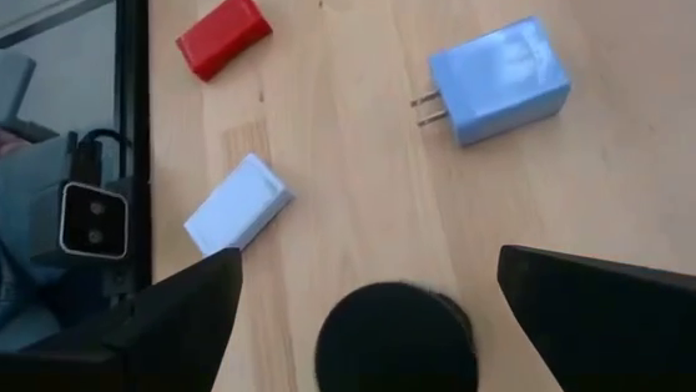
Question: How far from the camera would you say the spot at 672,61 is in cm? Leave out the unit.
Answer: 20.5

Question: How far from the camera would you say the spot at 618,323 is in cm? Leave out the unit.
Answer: 7.0

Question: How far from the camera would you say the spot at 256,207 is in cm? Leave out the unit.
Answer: 23.1

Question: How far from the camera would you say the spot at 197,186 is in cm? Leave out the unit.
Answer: 26.7

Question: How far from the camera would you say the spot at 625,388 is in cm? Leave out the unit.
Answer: 6.9

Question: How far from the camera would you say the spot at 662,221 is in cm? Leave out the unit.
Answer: 18.9

